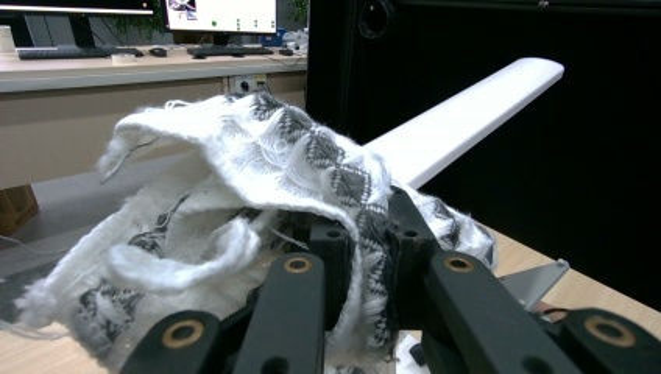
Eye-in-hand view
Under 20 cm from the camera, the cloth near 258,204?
Yes
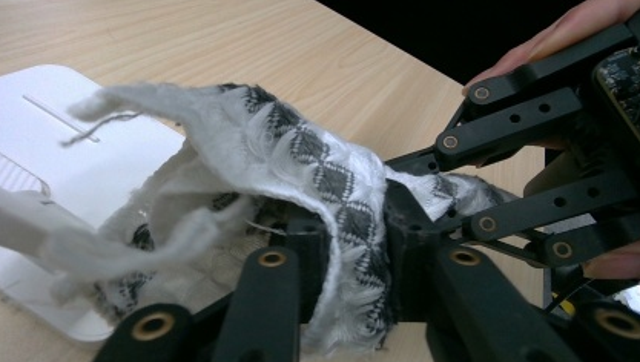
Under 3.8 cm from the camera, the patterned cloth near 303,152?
No
